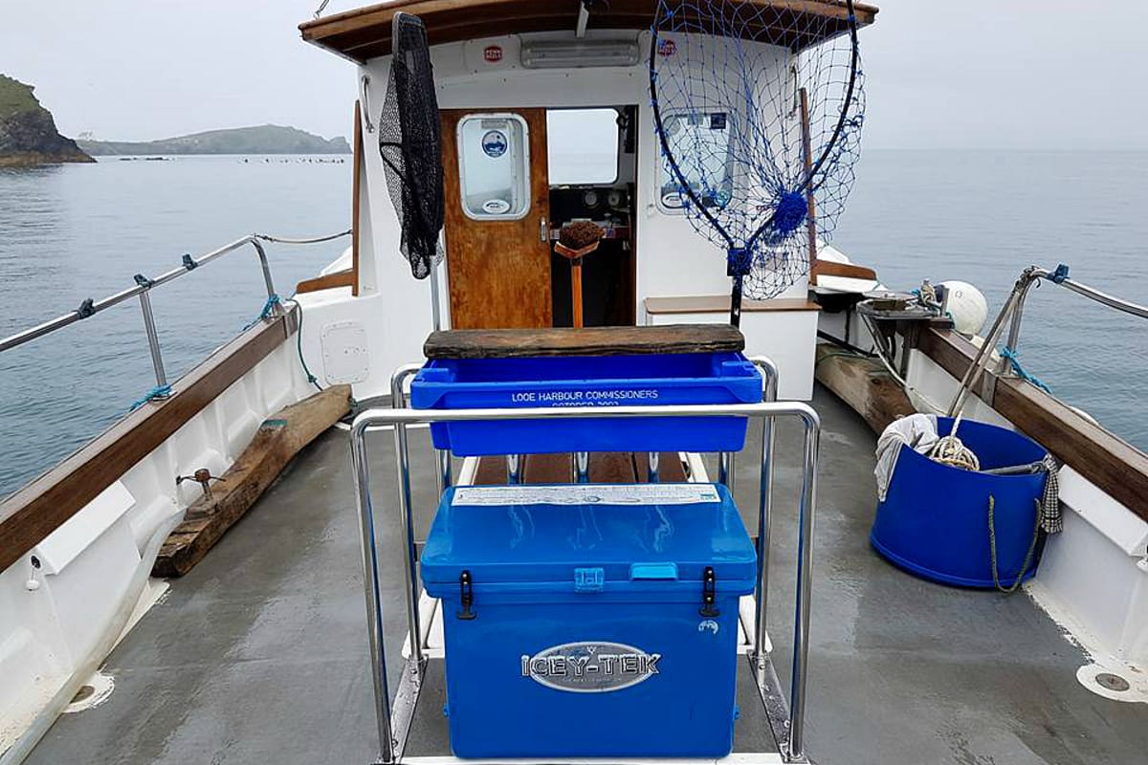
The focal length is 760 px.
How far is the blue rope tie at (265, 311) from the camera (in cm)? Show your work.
Opposite edges: (273, 292), (244, 330)
Actual size: about 28.6 cm
Size in the image = sqrt((273 - 244)^2 + (330 - 292)^2) = 48 px
Depth = focal length * actual size / size in the image = 760 * 28.6 / 48 = 452.8 cm
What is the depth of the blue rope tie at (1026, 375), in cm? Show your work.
Opposite edges: (1005, 346), (1050, 394)
Actual size: about 28.8 cm
Size in the image = sqrt((1050 - 1005)^2 + (394 - 346)^2) = 66 px
Depth = focal length * actual size / size in the image = 760 * 28.8 / 66 = 331.6 cm
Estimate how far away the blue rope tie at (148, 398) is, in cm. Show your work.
Opposite edges: (129, 408), (173, 390)
Actual size: about 20.4 cm
Size in the image = sqrt((173 - 129)^2 + (408 - 390)^2) = 48 px
Depth = focal length * actual size / size in the image = 760 * 20.4 / 48 = 323.0 cm
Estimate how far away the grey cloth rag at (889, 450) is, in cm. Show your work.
Opposite edges: (936, 416), (875, 483)
Actual size: about 36.9 cm
Size in the image = sqrt((936 - 875)^2 + (483 - 416)^2) = 91 px
Depth = focal length * actual size / size in the image = 760 * 36.9 / 91 = 308.2 cm
